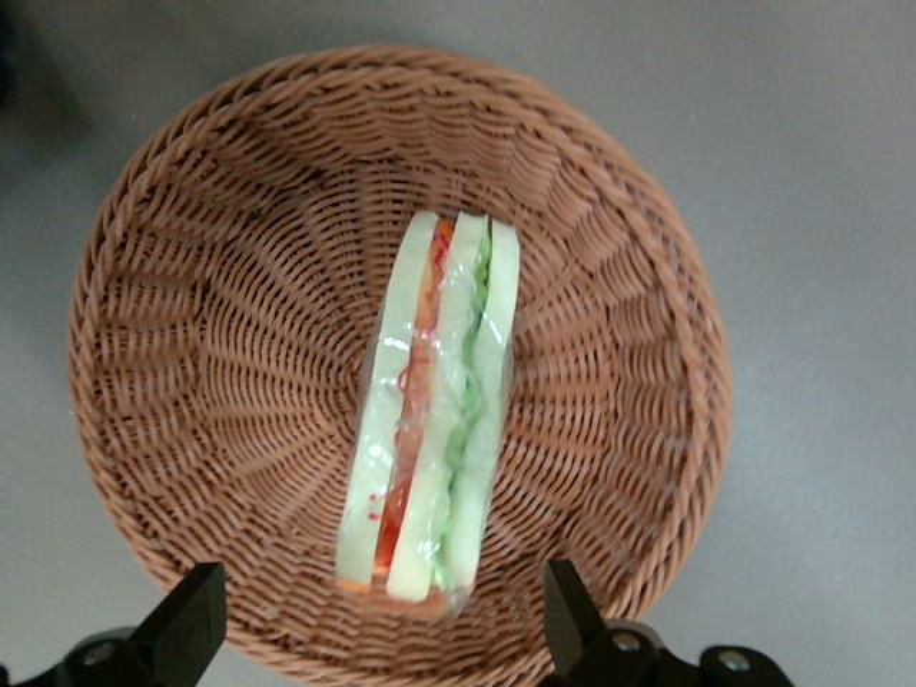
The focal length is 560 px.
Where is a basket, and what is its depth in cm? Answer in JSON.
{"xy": [186, 286], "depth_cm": 27.9}
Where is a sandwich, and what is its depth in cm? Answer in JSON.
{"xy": [430, 415], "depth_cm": 18.8}
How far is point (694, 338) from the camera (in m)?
0.214
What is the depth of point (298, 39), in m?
0.267
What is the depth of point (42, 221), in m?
0.306
